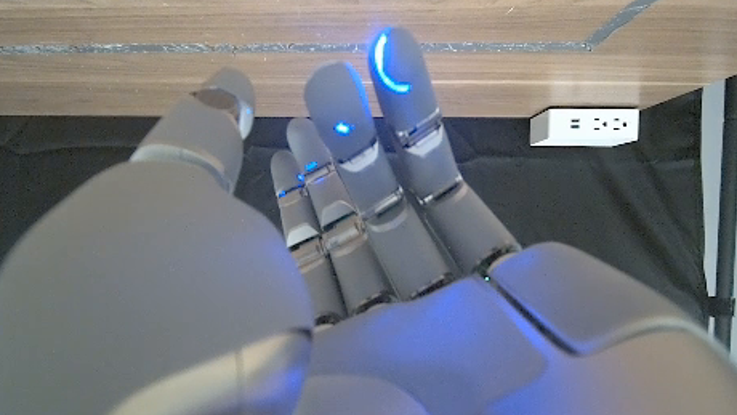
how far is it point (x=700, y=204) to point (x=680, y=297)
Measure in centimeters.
Estimated: 14.0 centimeters.
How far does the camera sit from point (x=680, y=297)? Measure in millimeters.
It's about 578 millimeters away.
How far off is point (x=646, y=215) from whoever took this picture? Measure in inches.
I'd estimate 23.3 inches.
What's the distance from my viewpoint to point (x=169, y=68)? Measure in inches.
That's 16.5 inches.
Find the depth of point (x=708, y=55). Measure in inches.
Approximately 14.7 inches.
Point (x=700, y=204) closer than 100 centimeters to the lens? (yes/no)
yes
